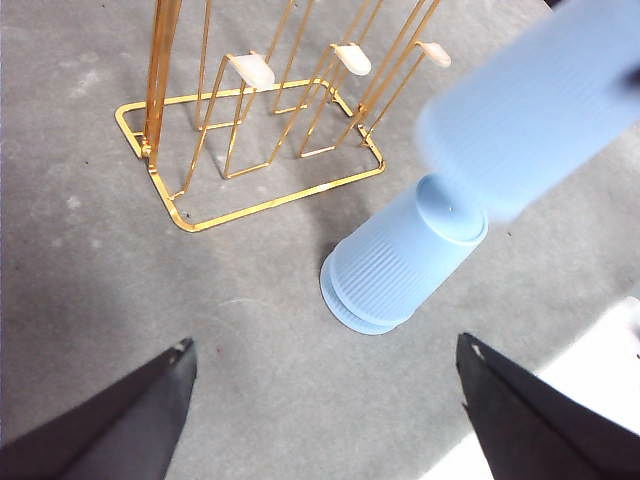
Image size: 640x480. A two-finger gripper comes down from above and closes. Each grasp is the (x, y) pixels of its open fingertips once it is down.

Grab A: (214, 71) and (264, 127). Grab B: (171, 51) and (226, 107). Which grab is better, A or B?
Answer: A

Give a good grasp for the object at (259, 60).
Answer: [[190, 67], [289, 115]]

